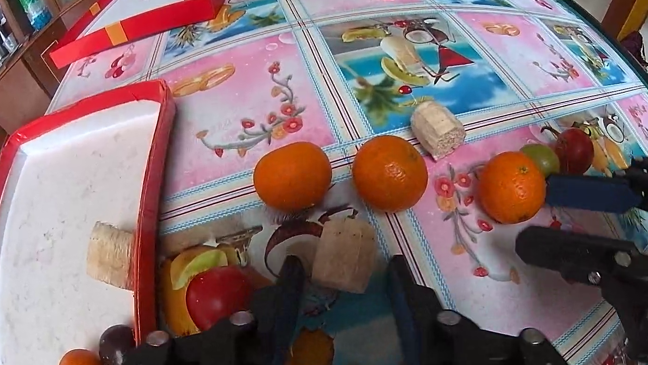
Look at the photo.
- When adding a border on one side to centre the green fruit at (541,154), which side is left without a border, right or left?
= left
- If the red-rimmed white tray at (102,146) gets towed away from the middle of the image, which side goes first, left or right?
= left
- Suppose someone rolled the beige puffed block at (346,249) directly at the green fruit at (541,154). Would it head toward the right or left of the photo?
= right
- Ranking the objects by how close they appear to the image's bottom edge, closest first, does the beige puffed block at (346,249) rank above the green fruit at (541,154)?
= yes
